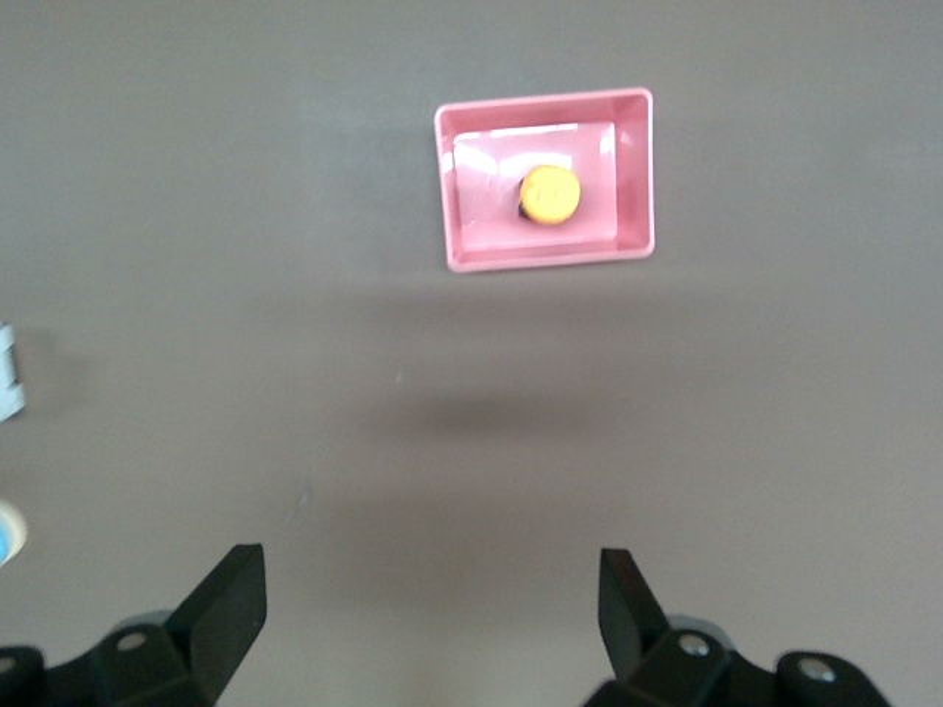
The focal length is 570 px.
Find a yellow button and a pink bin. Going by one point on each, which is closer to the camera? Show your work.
Yellow button: pixel (548, 187), depth ≈ 37.8 cm
Pink bin: pixel (594, 133), depth ≈ 44.3 cm
Compare the depths: 37.8 < 44.3
Answer: yellow button
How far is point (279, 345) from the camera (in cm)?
48.2
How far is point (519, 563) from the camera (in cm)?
52.8
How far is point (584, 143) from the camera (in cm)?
44.5
